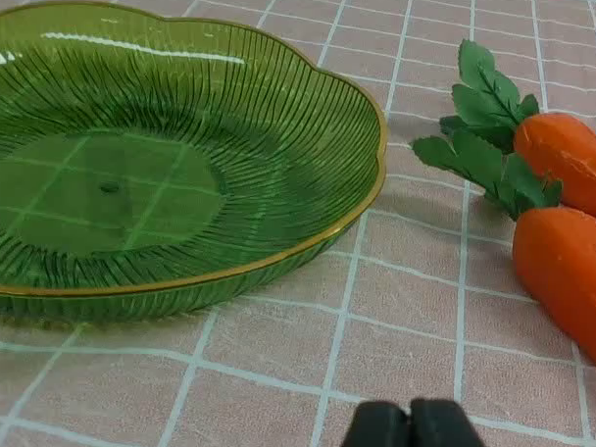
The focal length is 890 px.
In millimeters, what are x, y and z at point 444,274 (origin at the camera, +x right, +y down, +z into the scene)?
(65, 23, 390)

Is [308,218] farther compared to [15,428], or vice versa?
[308,218]

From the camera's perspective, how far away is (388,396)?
326mm

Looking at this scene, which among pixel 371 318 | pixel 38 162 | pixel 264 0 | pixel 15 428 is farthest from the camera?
pixel 264 0

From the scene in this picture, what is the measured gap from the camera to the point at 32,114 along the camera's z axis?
1.517 ft

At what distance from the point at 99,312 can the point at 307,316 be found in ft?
0.272

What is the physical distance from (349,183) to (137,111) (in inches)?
5.39

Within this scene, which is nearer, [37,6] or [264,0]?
[37,6]

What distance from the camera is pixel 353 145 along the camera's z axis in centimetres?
42.5

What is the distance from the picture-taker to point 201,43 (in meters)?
0.489

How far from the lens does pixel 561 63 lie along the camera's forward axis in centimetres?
59.5

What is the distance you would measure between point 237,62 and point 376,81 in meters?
0.099

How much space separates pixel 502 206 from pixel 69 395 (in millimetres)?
210

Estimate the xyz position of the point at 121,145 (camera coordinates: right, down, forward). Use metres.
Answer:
(-0.087, -0.039, 0.453)

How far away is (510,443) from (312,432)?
7.1 centimetres

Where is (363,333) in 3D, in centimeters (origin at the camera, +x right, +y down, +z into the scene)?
(2.6, 4.4, 35.3)

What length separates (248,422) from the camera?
0.311 meters

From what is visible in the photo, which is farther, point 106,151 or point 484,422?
point 106,151

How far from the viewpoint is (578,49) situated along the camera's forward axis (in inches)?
24.29

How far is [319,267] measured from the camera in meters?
0.385

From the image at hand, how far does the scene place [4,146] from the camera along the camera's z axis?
0.441 metres

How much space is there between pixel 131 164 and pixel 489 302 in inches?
7.31

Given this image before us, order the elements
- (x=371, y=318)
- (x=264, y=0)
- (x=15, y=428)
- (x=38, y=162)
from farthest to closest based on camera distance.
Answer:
(x=264, y=0), (x=38, y=162), (x=371, y=318), (x=15, y=428)
